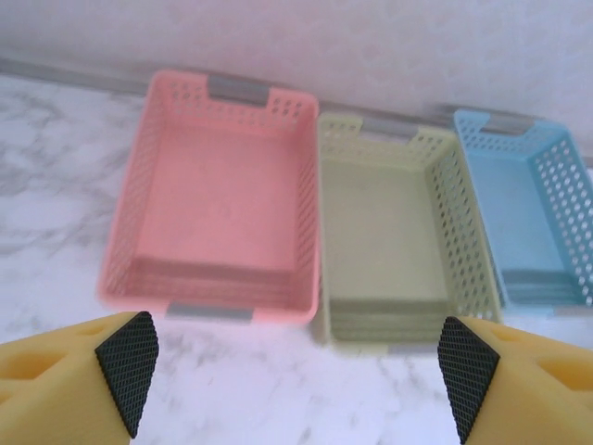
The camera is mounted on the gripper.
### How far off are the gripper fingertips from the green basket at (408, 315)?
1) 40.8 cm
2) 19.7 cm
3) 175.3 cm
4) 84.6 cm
1

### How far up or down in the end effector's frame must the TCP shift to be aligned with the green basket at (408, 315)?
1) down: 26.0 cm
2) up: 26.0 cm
1

